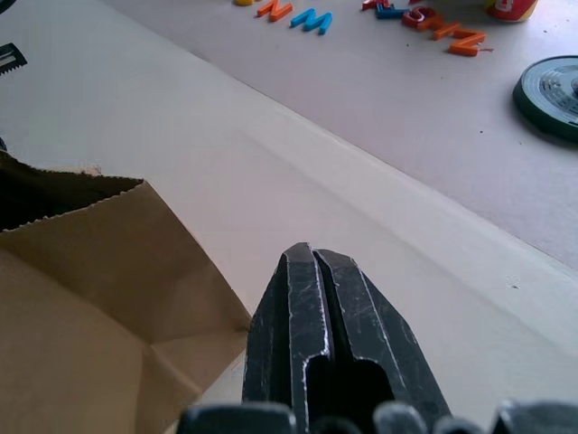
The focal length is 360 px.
how far away is the spot at (406, 355) from the camera in this shot
A) 6.1 centimetres B) 10.0 centimetres C) 2.2 centimetres D) 3.7 centimetres
A)
what is distance between the spot at (406, 355) and the spot at (277, 105)
A) 63.1 centimetres B) 14.3 centimetres C) 30.0 centimetres
C)
Which of the spot at (178, 357) or the spot at (277, 105) is the shorter distance from the camera?
A) the spot at (178, 357) B) the spot at (277, 105)
A)
Tell me the distance between the camera and the spot at (341, 260).
A) 4.7 centimetres B) 8.0 centimetres
B)
Compute the depth of the spot at (372, 340) in camera coordinates.
A) 6.1 centimetres B) 12.1 centimetres
A)
What is the depth value of the spot at (293, 295)?
A) 11.4 centimetres B) 6.8 centimetres
B)
What's the depth to the spot at (274, 336)?
A) 9.6 centimetres B) 4.0 centimetres C) 6.2 centimetres
C)
Based on this photo, what's the distance between the spot at (293, 295) and the spot at (372, 340)?
1.6 centimetres
